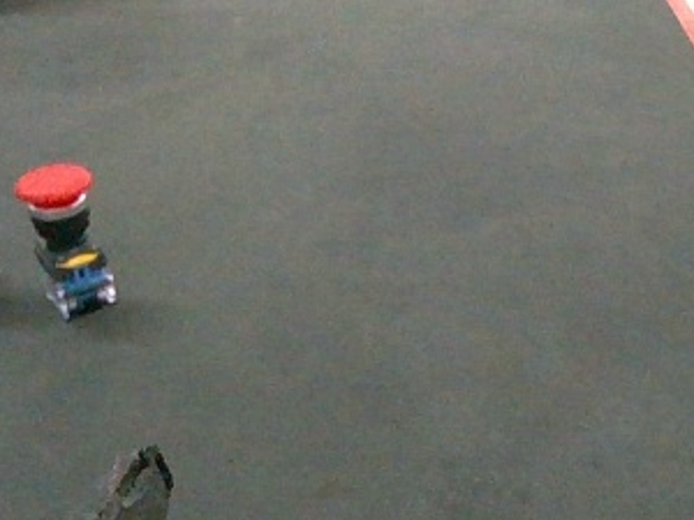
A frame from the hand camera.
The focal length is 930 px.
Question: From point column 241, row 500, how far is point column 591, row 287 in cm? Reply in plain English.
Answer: ~24.9 centimetres

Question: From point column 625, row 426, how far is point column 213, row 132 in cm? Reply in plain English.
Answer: ~45.8 centimetres

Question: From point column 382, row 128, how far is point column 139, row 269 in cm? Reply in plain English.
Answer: ~27.5 centimetres

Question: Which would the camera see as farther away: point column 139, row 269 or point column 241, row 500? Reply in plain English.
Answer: It's point column 139, row 269.

